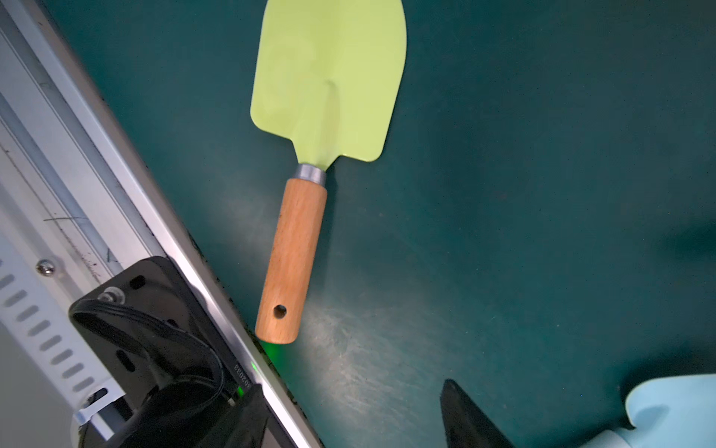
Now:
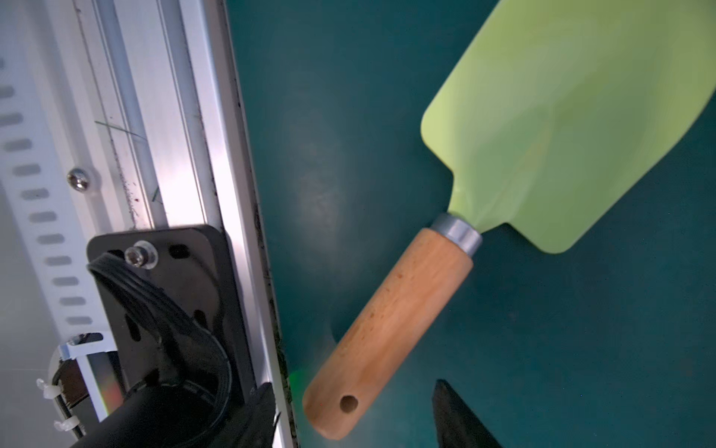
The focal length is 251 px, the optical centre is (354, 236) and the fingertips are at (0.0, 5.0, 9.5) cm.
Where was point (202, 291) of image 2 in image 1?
[167, 305]
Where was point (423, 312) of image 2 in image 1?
[301, 228]
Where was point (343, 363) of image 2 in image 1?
[267, 289]
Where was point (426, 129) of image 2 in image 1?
[256, 119]
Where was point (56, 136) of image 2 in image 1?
[16, 243]
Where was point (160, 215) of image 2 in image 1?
[117, 269]
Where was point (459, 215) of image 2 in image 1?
[304, 162]
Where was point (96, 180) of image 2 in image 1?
[59, 264]
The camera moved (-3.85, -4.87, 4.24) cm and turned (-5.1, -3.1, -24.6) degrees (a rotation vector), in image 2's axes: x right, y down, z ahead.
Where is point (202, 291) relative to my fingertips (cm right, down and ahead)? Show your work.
In image 1: (167, 305)
Lens distortion: small
With the camera's turn undone = (167, 305) rotated by (5.1, 3.1, 24.6) degrees = (182, 203)
Shift in y = 203 - 291 = -88 px
Pixels from centre = 203 - 236 = -33 px
Depth = (focal length * move down - pixels from centre * move ahead) / shift = (251 * (-4.87) - (-33) * 4.24) / (-88) = (-1222.37 - (-139.92)) / (-88) = -1082.45 / (-88) = 12.3 cm
Right of the camera ≈ -7.4 cm
Down from the camera ≈ 2.5 cm
From the fingertips = (right, down, depth) - fingertips = (-7.4, 2.5, 12.3) - (0.0, 5.0, 9.5) = (-7.4, -2.5, 2.8) cm
Between the fingers? no
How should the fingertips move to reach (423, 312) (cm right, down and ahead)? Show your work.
In image 1: (301, 228)
Lens distortion: small
With the camera's turn undone = (301, 228) rotated by (5.1, 3.1, 24.6) degrees = (327, 188)
Shift in y = 188 - 312 = -124 px
Pixels from centre = 188 - 236 = -48 px
Depth = (focal length * move down - pixels from centre * move ahead) / shift = (251 * (-4.87) - (-48) * 4.24) / (-124) = (-1222.37 - (-203.52)) / (-124) = -1018.85 / (-124) = 8.2 cm
Right of the camera ≈ 2.3 cm
Down from the camera ≈ 2.3 cm
From the fingertips = (right, down, depth) - fingertips = (2.3, 2.3, 8.2) - (0.0, 5.0, 9.5) = (2.3, -2.7, -1.3) cm
Between the fingers? no
